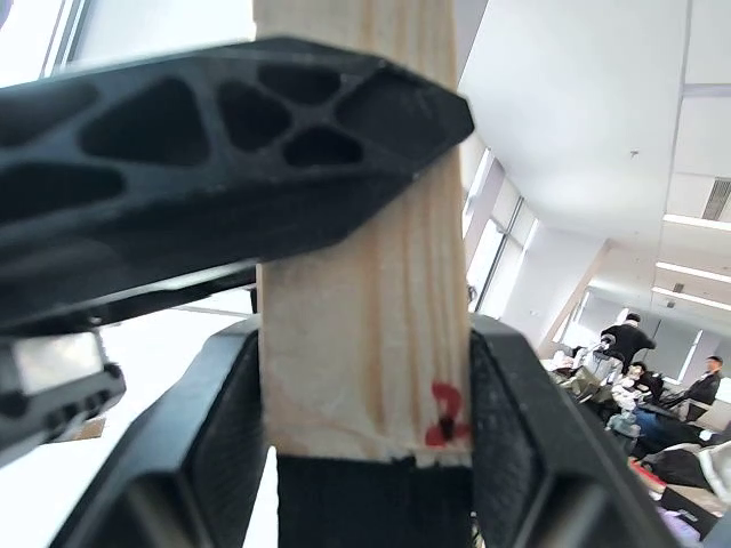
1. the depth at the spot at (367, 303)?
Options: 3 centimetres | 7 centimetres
7 centimetres
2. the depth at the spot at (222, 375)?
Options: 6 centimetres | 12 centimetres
6 centimetres
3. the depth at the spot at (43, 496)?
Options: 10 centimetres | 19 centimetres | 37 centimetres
37 centimetres
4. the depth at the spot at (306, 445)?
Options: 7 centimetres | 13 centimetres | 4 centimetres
7 centimetres
